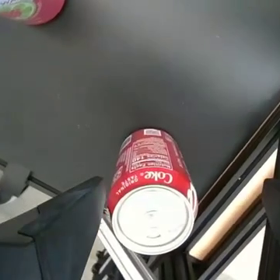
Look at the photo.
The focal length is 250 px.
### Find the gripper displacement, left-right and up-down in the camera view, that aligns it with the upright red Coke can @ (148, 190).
0.7 in to the left, 1.3 in down

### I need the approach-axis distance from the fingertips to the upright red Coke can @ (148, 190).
About 1.8 in

